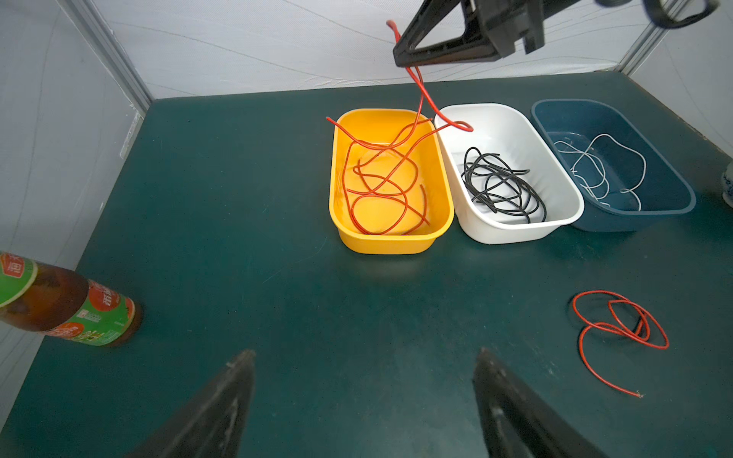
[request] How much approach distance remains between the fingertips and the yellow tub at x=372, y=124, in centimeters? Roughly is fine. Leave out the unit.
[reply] 42
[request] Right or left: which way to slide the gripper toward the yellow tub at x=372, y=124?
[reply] right
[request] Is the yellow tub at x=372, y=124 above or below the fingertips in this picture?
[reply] above
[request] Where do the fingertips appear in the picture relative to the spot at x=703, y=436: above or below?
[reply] above
